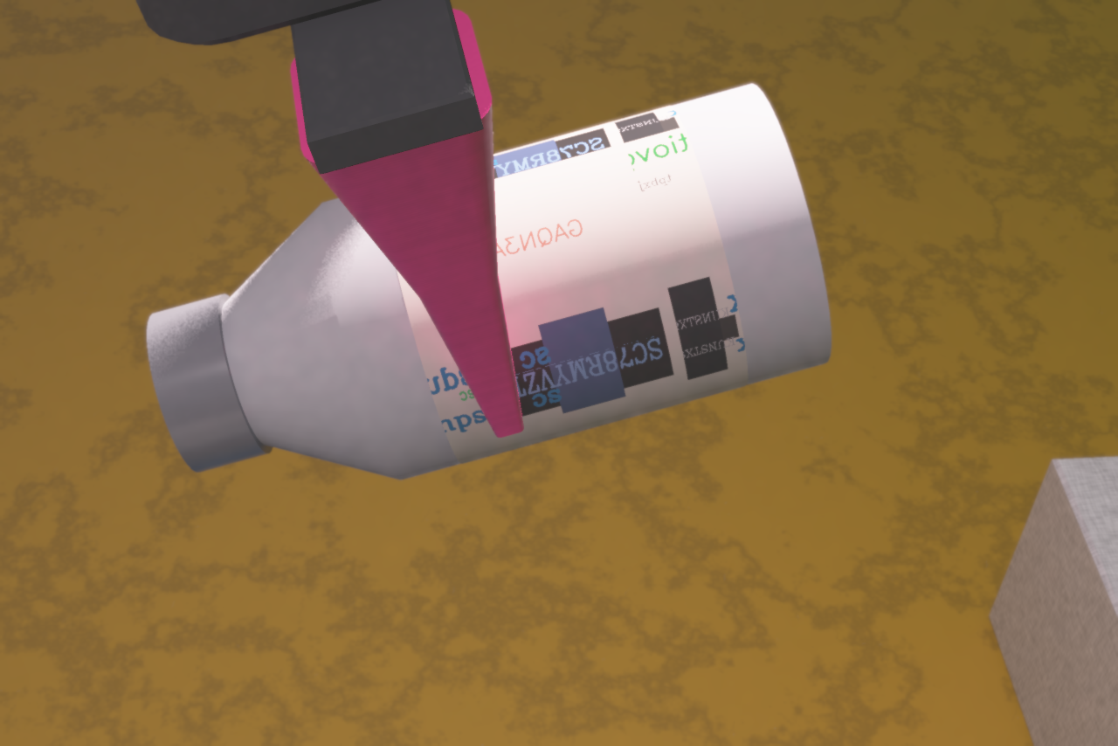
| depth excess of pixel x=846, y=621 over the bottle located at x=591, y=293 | 1.4 meters. |
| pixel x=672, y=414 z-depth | 1.9 meters. |
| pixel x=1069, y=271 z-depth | 2.1 meters. |
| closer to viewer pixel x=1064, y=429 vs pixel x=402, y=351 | Pixel x=402, y=351. |
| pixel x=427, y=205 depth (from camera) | 0.2 meters. |
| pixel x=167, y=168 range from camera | 2.2 meters. |
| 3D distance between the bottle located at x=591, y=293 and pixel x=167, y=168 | 2.0 meters. |
